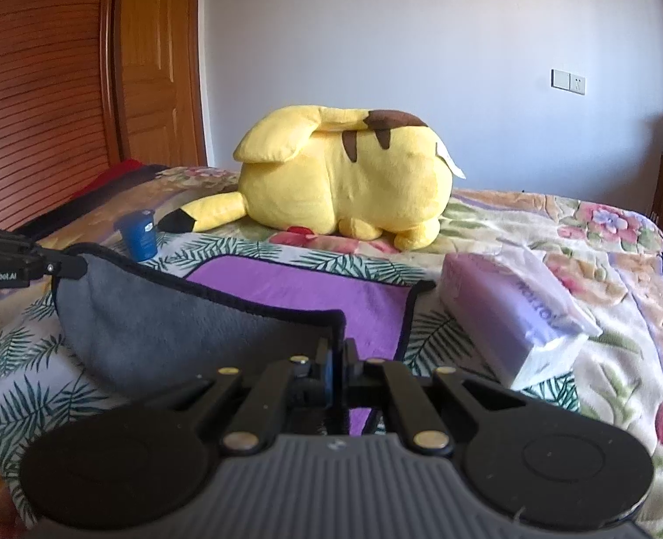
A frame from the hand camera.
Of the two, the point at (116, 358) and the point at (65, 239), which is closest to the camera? That's the point at (116, 358).
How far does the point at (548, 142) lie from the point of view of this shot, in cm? About 108.2 cm.
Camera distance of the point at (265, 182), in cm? 50.9 cm or so.
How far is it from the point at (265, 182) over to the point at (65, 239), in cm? Roughly 44.0 cm in a straight line.
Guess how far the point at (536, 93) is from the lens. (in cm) Maybe 100.8 cm.
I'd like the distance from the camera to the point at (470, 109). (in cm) Roughly 116.5 cm.
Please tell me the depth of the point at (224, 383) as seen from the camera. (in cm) I'd estimate 7.9 cm.
